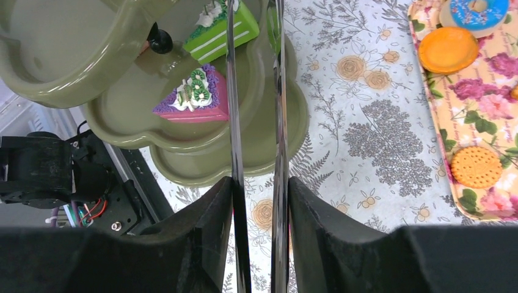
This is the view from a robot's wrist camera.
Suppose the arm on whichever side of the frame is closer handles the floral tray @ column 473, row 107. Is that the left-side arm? no
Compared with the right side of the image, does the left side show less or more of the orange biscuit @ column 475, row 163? less
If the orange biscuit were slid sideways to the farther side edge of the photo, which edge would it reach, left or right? left
